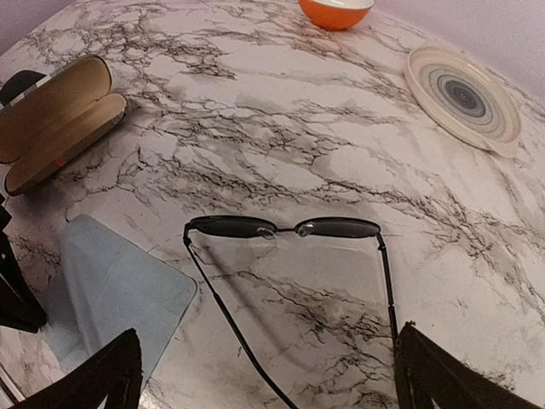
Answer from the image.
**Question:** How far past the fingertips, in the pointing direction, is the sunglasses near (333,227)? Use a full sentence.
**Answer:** The gripper's remaining advance to be level with the sunglasses near (333,227) is 0.109 m.

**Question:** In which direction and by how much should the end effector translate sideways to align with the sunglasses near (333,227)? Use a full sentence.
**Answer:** The side offset from the fingertips to the sunglasses near (333,227) works out to 0.046 m to the right.

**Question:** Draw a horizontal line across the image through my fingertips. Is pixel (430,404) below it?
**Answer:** Yes.

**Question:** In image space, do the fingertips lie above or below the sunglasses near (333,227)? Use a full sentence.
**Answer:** The fingertips appear below the sunglasses near (333,227) in the picture.

